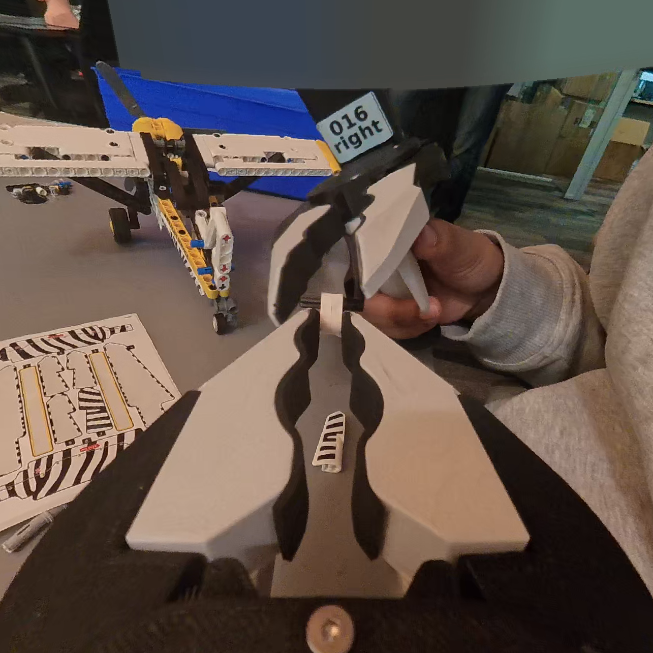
**Question:** distance camera pixel <396, 403>
(Unit: centimetres)
**Answer:** 9.1 cm.

**Question:** What's the depth of pixel <298, 514> in this frame, in centimetres?
**Answer:** 6.9 cm.

**Question:** please estimate depth for pixel <441, 414>
(Unit: centimetres)
**Answer:** 8.7 cm.

**Question:** How far is pixel <566, 547> from me, looking through this camera, in centimetres?
**Answer:** 6.1 cm.

**Question:** Camera distance of pixel <169, 176>, in centimetres?
**Answer:** 30.4 cm.

**Question:** What depth does the camera see pixel <214, 430> at, in centimetres?
**Answer:** 8.4 cm.

**Question:** How far off is pixel <482, 383> from whoever took this picture, in centimetres?
**Answer:** 29.4 cm.

**Question:** How much is the distance from pixel <396, 403> to pixel <169, 176>, in centimetres?
**Answer:** 27.7 cm.

